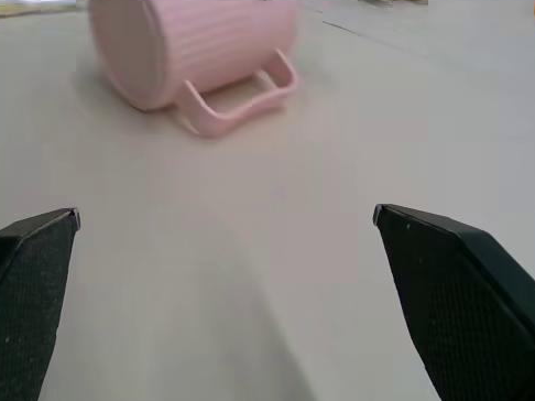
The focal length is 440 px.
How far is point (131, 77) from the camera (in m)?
0.240
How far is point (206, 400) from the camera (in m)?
0.130
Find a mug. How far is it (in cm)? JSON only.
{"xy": [189, 31], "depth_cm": 20.9}
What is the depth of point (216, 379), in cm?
13.5
